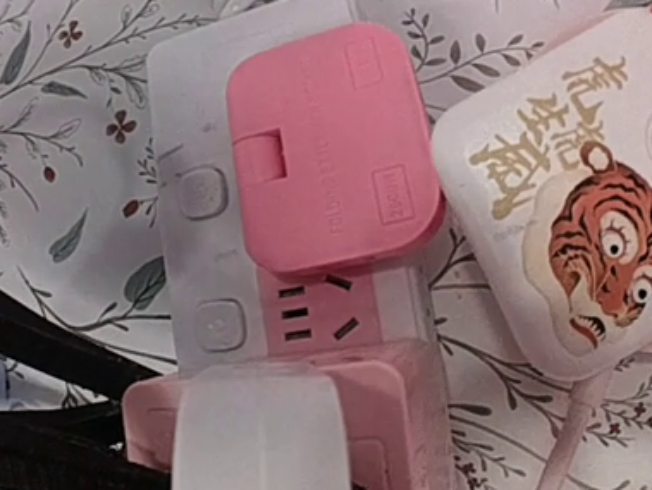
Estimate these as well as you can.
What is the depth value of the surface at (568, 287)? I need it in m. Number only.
0.10

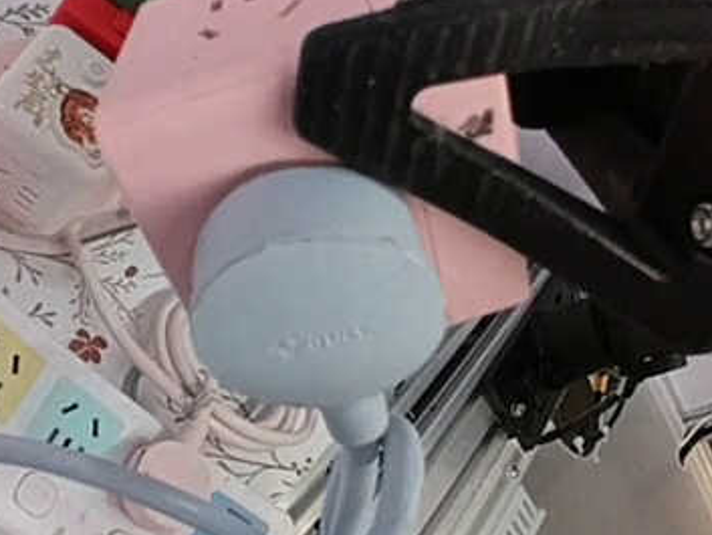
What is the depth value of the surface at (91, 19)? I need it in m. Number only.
0.26

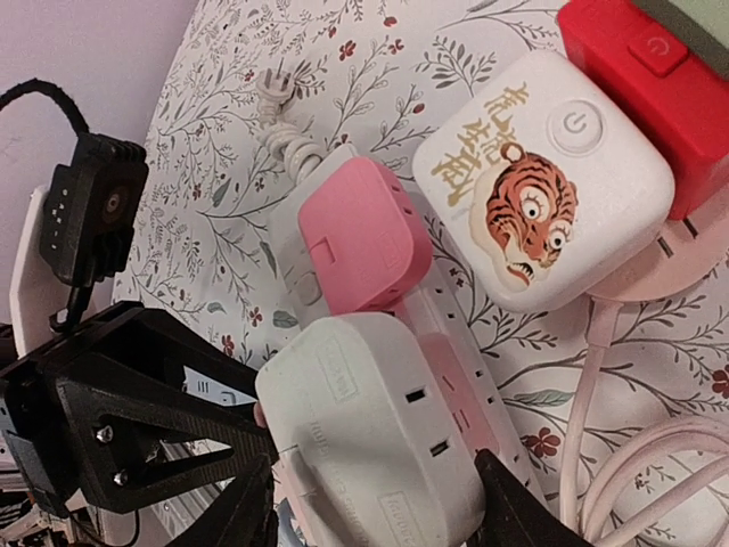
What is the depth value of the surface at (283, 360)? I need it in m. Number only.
0.10

